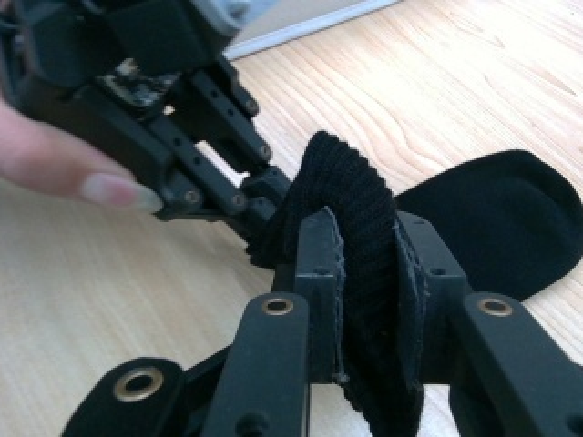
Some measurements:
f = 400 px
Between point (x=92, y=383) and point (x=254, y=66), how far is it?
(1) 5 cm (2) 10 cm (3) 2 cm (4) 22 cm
(4)
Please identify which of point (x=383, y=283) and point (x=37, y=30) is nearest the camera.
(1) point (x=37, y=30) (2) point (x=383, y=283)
(2)
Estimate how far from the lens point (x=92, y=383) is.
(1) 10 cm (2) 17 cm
(2)
